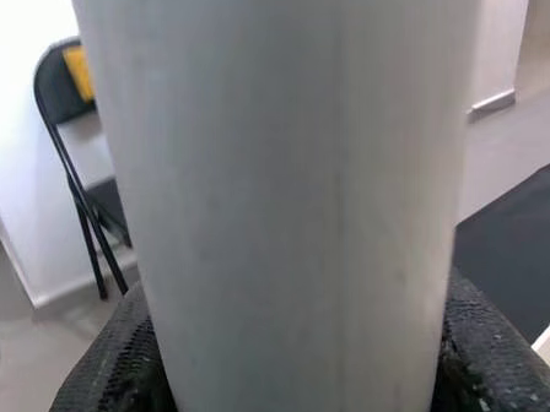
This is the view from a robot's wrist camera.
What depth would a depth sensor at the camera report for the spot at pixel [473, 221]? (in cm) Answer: about 37.9 cm
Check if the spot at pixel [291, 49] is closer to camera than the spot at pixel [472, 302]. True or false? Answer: true
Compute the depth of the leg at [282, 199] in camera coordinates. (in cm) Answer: about 5.2 cm
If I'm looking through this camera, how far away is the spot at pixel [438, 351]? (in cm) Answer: about 6.3 cm
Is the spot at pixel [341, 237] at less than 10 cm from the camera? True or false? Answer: true
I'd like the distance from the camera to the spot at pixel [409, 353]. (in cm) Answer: about 5.7 cm
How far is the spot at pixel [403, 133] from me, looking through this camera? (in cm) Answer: about 5.3 cm
